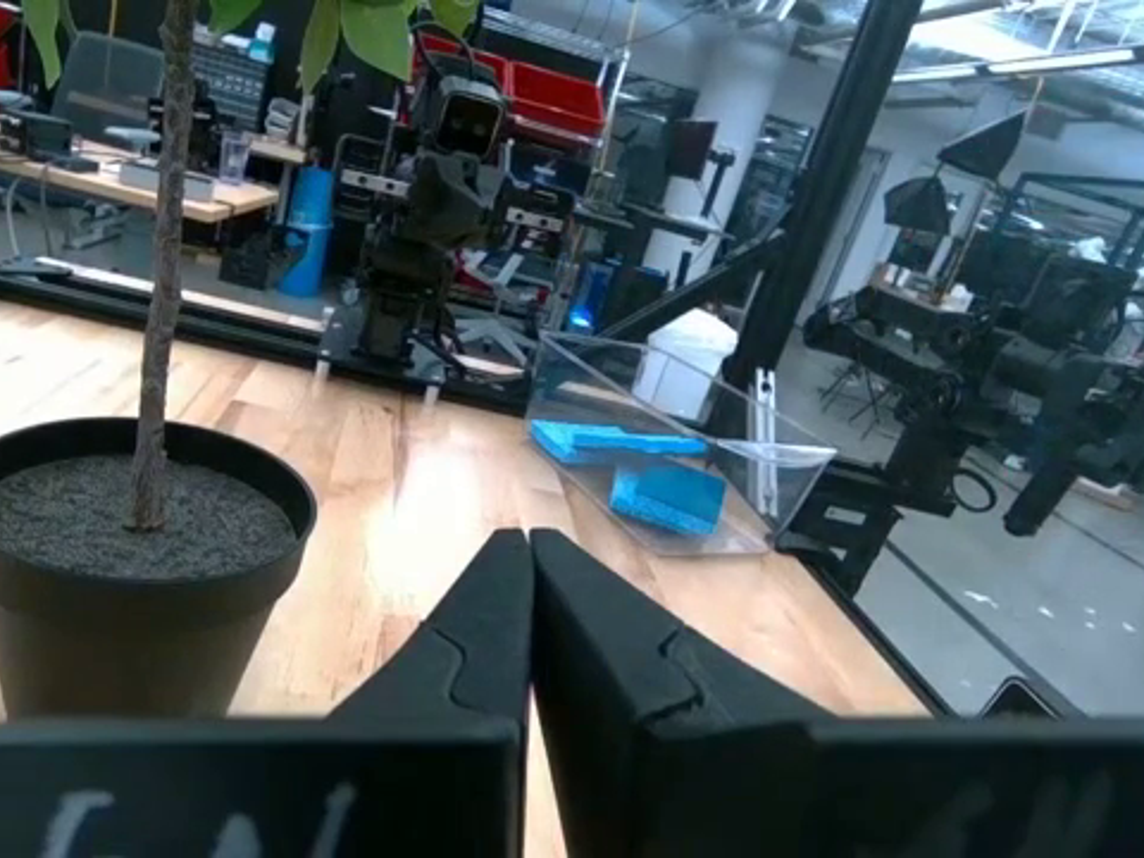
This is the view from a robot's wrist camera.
Prompt: Which one's further back, the blue sponge at x=670, y=496 or the plant pot at x=113, y=644? Reply in plain English.
Response: I'd go with the blue sponge.

Prompt: Length of the blue sponge at x=670, y=496 in centimetres? Reply in plain English.
Response: It comes to about 8.4 centimetres.

